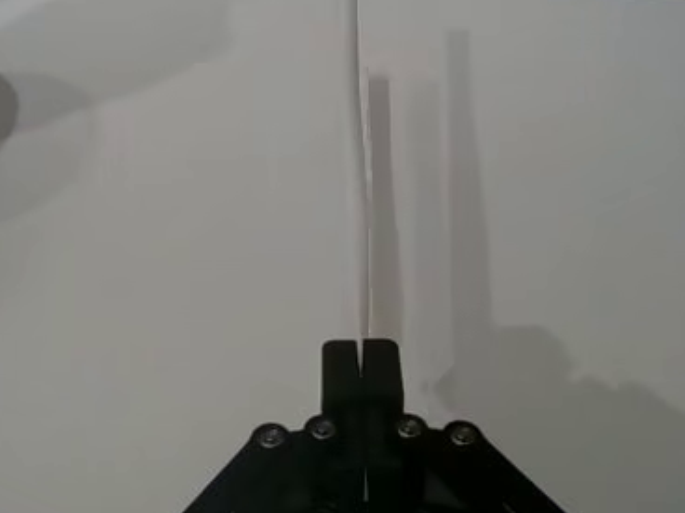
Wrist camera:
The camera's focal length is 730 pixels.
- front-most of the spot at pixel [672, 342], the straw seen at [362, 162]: spot at pixel [672, 342]
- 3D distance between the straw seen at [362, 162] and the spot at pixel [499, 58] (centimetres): 8
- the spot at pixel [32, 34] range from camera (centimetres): 29
